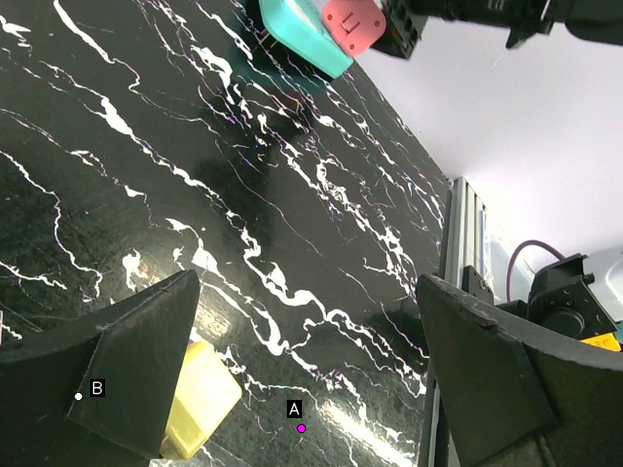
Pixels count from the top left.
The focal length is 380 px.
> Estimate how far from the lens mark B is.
It's about 3 in away.
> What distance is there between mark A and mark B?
It's about 8 in.
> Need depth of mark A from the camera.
That's 10 in.
